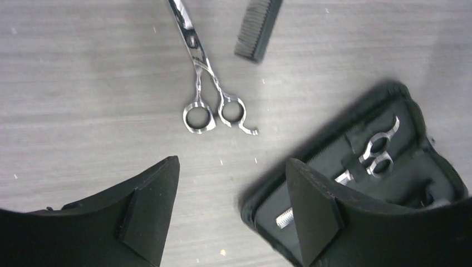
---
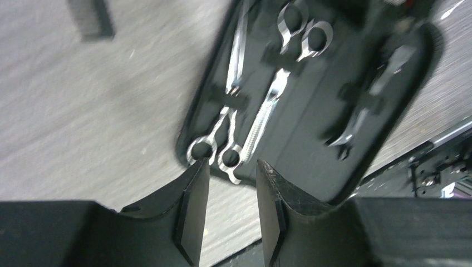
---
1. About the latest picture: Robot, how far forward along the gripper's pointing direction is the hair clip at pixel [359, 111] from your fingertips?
About 3 inches
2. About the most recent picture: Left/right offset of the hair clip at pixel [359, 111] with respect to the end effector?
Right by 5 inches
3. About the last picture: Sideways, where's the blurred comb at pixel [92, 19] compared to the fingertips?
Left by 4 inches
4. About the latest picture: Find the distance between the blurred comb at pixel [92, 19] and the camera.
About 7 inches
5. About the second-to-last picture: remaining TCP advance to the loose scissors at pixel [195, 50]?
About 4 inches
